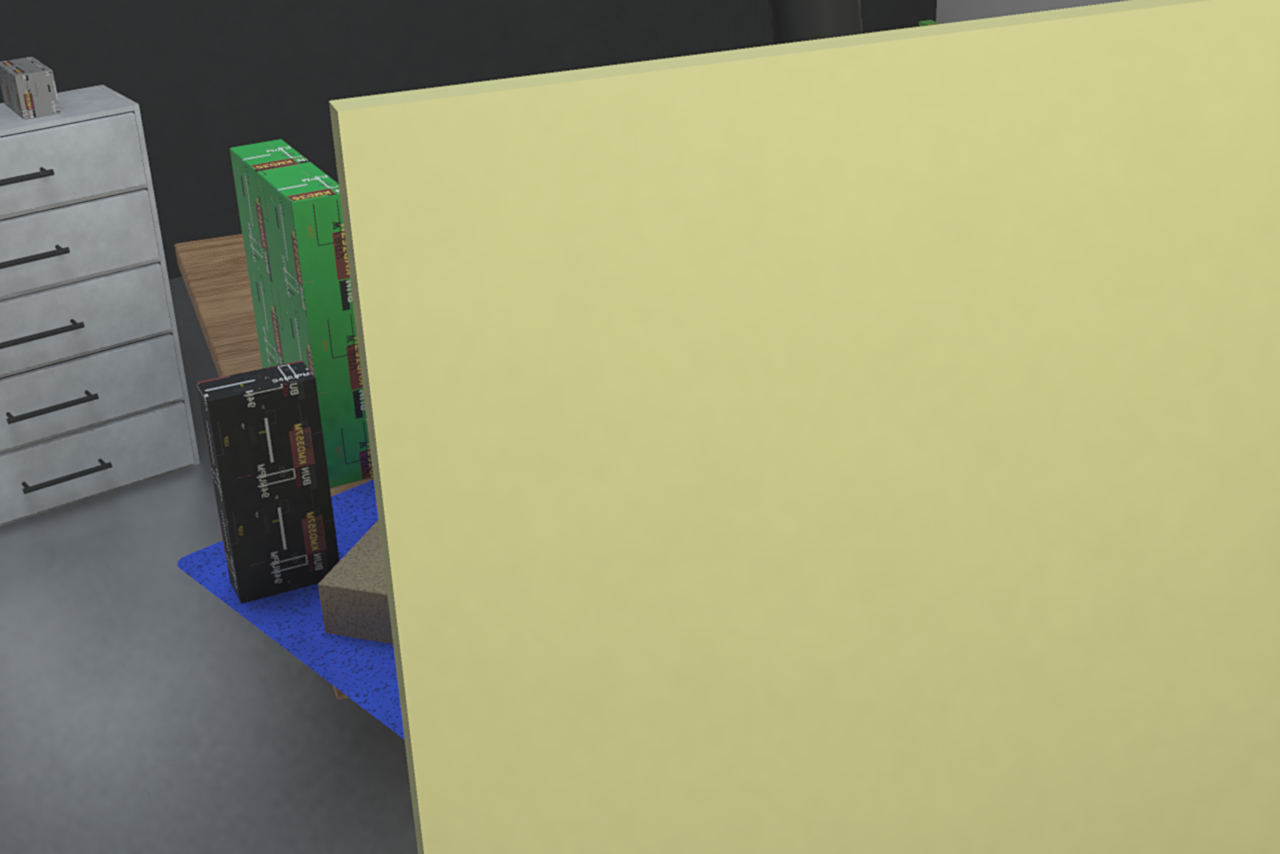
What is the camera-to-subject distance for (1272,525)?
41.49 inches

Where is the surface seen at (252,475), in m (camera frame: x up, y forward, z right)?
(-0.039, 1.337, -0.315)

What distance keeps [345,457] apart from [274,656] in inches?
43.28

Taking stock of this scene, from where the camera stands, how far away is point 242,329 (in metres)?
1.919

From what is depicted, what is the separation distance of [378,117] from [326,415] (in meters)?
0.819

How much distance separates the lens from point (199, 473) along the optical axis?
312.5 centimetres

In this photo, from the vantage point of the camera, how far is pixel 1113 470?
0.985 metres

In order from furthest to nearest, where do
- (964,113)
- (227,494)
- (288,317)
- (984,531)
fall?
1. (288,317)
2. (227,494)
3. (984,531)
4. (964,113)

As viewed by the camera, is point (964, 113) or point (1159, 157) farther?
point (1159, 157)

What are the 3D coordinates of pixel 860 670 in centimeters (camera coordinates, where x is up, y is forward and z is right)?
(-14.5, 97.8, 13.1)

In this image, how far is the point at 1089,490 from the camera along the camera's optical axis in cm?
98.4

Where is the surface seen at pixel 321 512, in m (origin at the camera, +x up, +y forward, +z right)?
(-0.072, 1.378, -0.267)

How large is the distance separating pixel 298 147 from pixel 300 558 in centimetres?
293.4

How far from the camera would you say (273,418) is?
132.6 centimetres

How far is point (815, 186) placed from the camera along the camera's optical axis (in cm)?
83.2

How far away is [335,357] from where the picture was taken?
4.951 ft

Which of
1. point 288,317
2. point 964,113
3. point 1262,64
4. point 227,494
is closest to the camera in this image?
point 964,113

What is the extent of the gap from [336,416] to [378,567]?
9.65 inches

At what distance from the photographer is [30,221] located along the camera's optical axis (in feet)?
9.176

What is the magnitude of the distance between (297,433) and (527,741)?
0.510 m

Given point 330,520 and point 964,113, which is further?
point 330,520

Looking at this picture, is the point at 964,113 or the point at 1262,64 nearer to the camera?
the point at 964,113

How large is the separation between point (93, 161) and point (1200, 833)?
2.261m
